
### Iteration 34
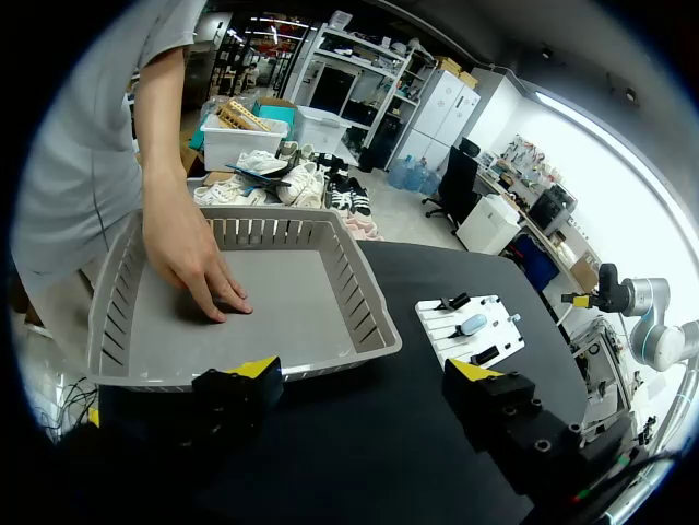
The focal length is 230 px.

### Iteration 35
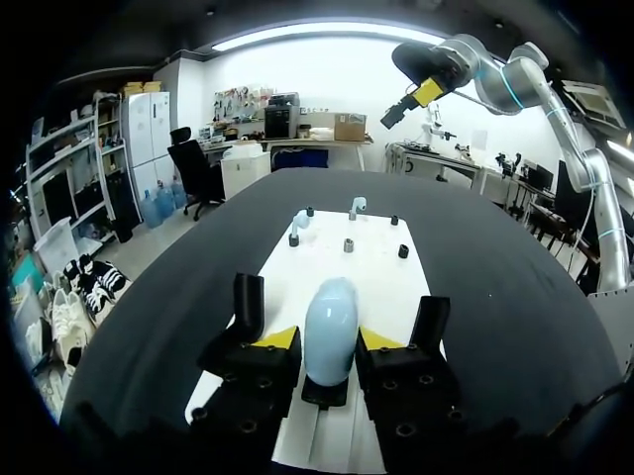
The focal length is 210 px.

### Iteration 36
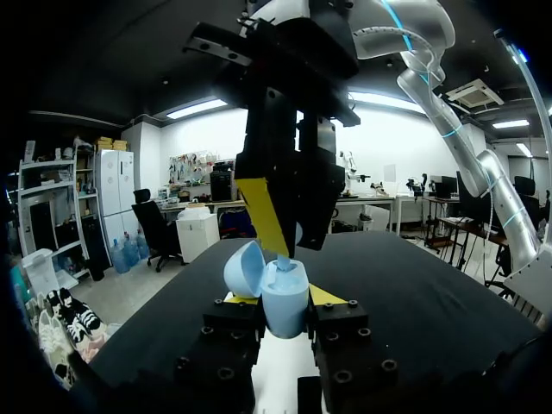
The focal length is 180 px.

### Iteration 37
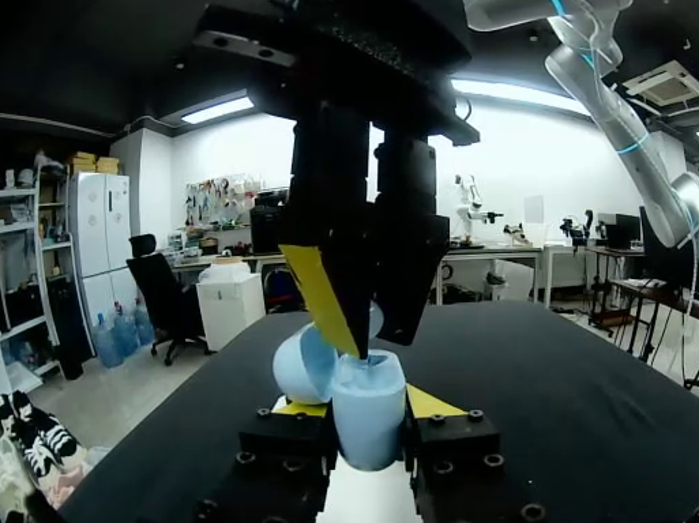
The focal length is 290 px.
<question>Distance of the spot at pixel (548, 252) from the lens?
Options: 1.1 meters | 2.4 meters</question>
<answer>2.4 meters</answer>
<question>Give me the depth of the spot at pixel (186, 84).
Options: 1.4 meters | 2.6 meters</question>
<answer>2.6 meters</answer>
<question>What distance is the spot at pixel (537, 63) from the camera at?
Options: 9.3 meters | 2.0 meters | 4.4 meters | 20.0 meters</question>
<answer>2.0 meters</answer>
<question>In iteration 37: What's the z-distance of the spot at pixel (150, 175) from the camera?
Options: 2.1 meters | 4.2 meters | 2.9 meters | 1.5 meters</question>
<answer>2.9 meters</answer>
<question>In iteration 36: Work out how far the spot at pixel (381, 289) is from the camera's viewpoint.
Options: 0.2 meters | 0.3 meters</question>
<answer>0.3 meters</answer>
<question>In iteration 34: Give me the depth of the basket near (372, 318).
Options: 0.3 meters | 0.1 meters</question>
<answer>0.3 meters</answer>
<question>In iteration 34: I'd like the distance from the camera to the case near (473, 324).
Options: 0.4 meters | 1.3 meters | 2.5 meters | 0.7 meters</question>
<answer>0.4 meters</answer>
